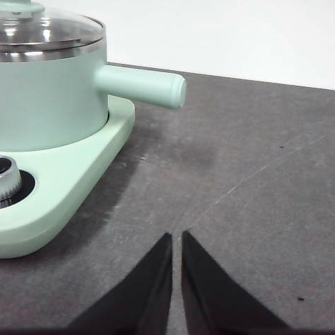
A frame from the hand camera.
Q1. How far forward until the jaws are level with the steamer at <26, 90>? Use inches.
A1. That'd be 6.2 in.

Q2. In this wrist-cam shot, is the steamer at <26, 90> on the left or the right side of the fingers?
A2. I'd say left.

